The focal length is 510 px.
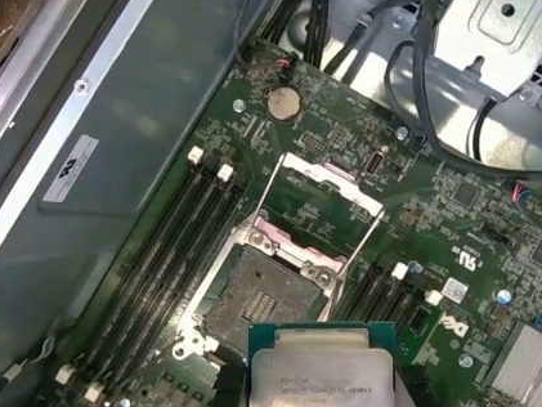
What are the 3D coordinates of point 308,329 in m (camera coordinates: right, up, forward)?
(0.012, -0.039, 0.161)

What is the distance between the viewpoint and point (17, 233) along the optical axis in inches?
7.68

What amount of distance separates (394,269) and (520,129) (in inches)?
4.97

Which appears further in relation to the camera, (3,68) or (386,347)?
(3,68)

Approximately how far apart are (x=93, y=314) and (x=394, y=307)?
0.591 feet

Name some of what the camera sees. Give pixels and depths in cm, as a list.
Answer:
- motherboard [488,247]: 30.2 cm

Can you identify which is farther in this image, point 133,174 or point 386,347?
point 133,174

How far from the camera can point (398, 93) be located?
0.32 m

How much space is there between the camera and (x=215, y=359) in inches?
12.02

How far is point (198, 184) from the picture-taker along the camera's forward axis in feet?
1.01

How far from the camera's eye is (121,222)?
0.973ft

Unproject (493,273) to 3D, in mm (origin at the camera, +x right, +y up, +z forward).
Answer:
(133, -42, 301)

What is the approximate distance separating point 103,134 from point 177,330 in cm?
14.2

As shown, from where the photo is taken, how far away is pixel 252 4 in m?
0.29

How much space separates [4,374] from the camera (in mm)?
270

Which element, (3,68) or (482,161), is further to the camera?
(3,68)

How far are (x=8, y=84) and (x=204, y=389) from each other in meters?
0.24

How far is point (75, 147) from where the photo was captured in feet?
0.66
